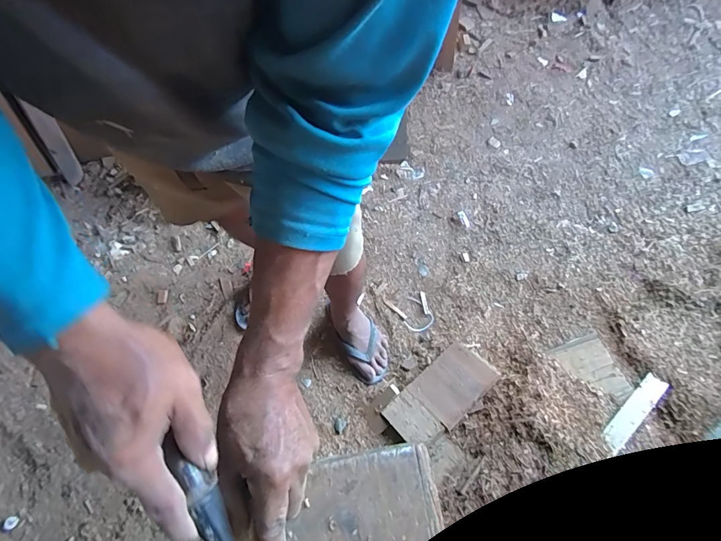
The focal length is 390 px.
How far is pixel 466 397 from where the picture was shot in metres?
0.937

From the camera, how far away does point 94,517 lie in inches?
36.25

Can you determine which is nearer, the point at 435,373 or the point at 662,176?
the point at 435,373

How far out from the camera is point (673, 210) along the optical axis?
118.9 cm

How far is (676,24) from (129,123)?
1.940 m

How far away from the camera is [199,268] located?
46.47 inches

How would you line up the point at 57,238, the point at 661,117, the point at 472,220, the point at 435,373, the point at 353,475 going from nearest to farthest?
the point at 57,238, the point at 353,475, the point at 435,373, the point at 472,220, the point at 661,117

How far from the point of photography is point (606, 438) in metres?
0.878

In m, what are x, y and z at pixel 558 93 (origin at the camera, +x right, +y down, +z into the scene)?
(0.686, -0.614, 1.353)

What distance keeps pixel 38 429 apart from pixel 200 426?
108.5 cm

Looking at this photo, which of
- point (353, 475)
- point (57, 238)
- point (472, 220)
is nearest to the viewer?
point (57, 238)

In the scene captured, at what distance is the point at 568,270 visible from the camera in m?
1.115

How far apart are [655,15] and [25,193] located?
2.003 metres

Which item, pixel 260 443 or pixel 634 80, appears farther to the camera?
pixel 634 80

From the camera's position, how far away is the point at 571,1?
4.966ft

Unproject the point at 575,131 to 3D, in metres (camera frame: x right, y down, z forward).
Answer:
(0.719, -0.464, 1.304)

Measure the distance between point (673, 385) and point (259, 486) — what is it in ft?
3.449

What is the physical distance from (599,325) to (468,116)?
78.3 cm

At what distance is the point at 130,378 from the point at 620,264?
1245 millimetres

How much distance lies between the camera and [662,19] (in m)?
1.447

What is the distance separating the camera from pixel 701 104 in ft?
4.437

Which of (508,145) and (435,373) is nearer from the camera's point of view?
(435,373)

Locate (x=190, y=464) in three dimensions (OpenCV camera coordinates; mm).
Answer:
(-120, 137, 276)
